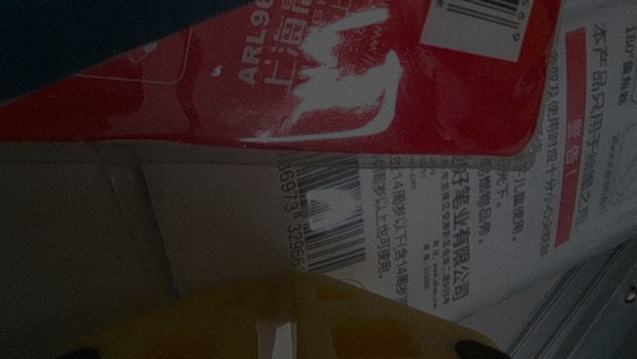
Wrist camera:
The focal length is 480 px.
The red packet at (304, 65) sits 0.050 m from the gripper's fingertips.
